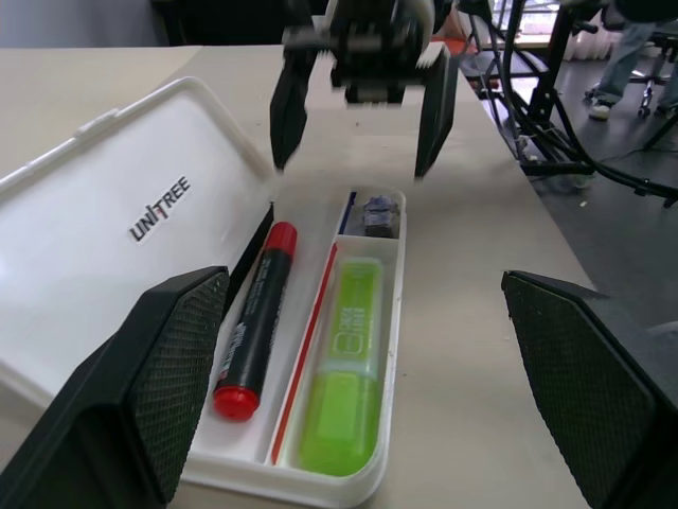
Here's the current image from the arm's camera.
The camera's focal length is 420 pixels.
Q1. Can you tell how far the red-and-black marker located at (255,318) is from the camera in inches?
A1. 8.2

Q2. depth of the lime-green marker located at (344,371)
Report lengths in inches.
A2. 7.5

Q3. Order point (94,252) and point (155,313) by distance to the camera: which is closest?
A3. point (155,313)

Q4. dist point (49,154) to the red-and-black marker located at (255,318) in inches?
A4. 4.5

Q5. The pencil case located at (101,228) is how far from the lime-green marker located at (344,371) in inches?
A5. 5.0

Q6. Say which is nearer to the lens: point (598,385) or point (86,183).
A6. point (598,385)

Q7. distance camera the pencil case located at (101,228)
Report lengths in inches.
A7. 7.2

